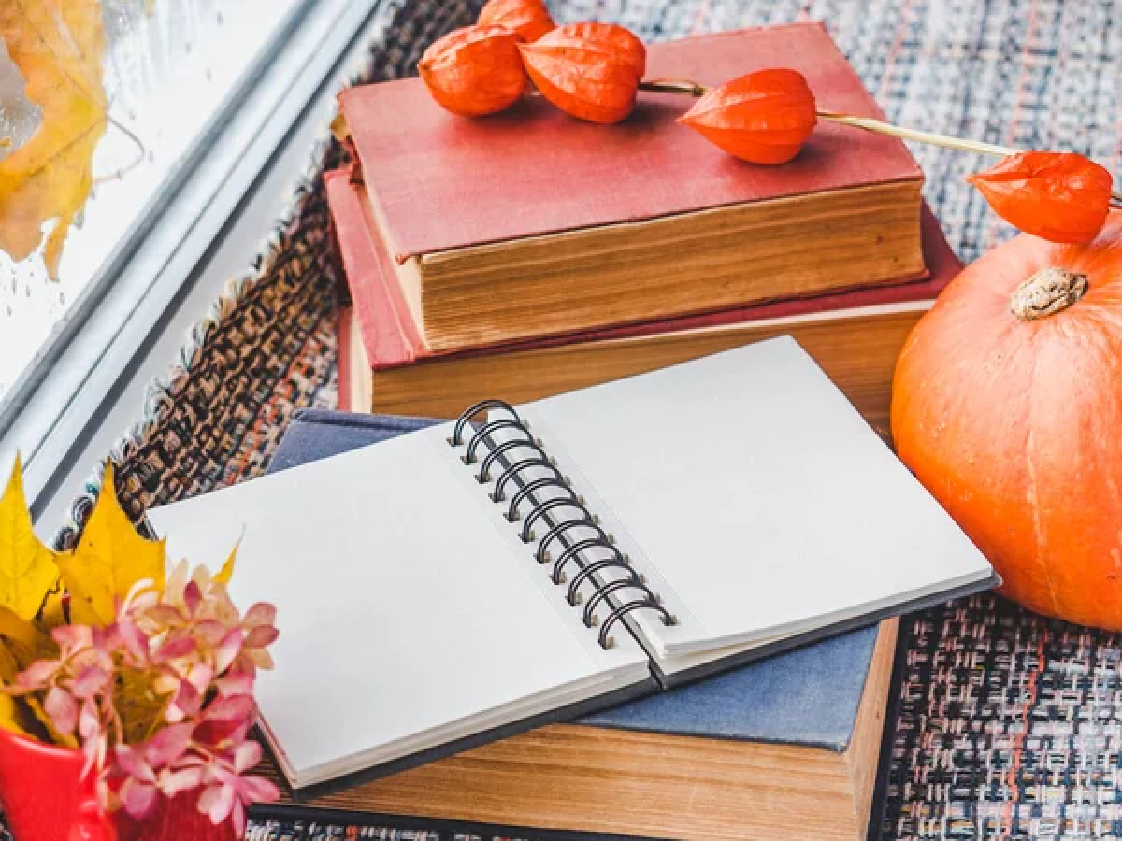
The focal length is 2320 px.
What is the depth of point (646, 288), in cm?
80.7
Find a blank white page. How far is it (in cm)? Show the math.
Position in the image: (389, 606)
Edge pixels: (158, 509), (632, 681)
Size in the image = √((632 - 158)² + (681 - 509)²) = 504 px
True size ≈ 15.2 cm
Depth = focal length · true size / size in the image = 2320 · 15.2 / 504 = 70.0 cm
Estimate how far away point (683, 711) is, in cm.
68.3
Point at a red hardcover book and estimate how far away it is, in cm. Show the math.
Position in the image: (606, 350)
Edge pixels: (343, 333), (915, 322)
Size in the image = √((915 - 343)² + (333 - 322)²) = 572 px
True size ≈ 20.3 cm
Depth = focal length · true size / size in the image = 2320 · 20.3 / 572 = 82.3 cm
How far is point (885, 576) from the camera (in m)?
0.716
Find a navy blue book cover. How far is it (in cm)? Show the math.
Position in the image: (696, 707)
Edge pixels: (292, 427), (848, 741)
Size in the image = √((848 - 292)² + (741 - 427)²) = 639 px
True size ≈ 18.9 cm
Depth = focal length · true size / size in the image = 2320 · 18.9 / 639 = 68.6 cm
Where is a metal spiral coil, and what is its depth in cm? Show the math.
Position in the image: (552, 516)
Edge pixels: (468, 410), (662, 623)
Size in the image = √((662 - 468)² + (623 - 410)²) = 288 px
True size ≈ 9.1 cm
Depth = focal length · true size / size in the image = 2320 · 9.1 / 288 = 73.3 cm
